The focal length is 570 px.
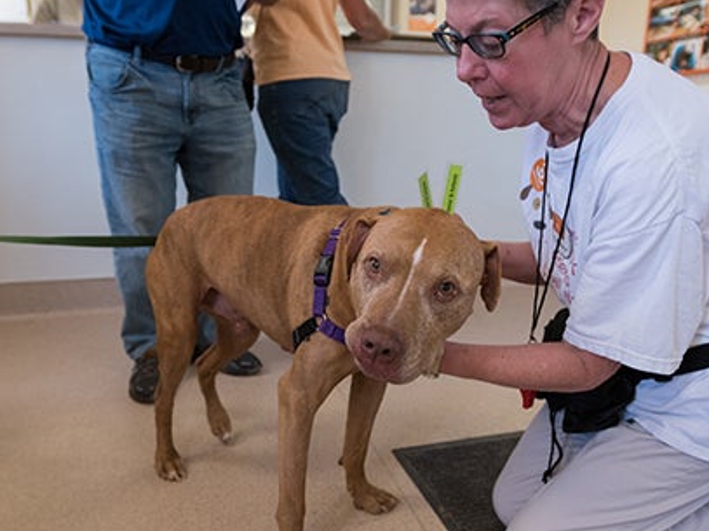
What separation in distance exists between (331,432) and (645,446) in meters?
0.93

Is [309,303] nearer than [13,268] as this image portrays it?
Yes

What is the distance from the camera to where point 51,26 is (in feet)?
8.27

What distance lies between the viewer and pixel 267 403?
2.05 meters

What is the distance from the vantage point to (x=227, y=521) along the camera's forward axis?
142 centimetres

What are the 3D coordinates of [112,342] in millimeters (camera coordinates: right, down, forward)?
(-1083, 342, 2529)

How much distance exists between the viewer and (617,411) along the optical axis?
4.22ft

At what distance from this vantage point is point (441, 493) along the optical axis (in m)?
1.56

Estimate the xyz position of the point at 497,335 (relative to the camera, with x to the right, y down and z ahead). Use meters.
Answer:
(0.67, 0.33, 2.75)

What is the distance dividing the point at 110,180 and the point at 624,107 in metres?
1.67

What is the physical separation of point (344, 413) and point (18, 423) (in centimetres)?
106

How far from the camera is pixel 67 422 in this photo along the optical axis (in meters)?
1.85

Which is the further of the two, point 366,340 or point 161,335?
point 161,335

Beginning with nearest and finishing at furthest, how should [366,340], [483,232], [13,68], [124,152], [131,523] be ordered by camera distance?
1. [366,340]
2. [131,523]
3. [124,152]
4. [13,68]
5. [483,232]

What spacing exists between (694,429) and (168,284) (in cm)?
130

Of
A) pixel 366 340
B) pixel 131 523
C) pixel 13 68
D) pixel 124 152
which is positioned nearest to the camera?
pixel 366 340

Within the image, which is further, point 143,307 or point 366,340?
point 143,307

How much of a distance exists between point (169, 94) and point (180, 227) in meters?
0.66

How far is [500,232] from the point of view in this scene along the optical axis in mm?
3468

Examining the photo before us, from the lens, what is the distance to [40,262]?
2.78m

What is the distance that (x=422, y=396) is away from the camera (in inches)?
83.3

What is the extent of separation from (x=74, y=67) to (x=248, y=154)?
1.07 m

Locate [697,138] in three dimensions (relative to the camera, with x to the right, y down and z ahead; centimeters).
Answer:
(60, -22, 103)
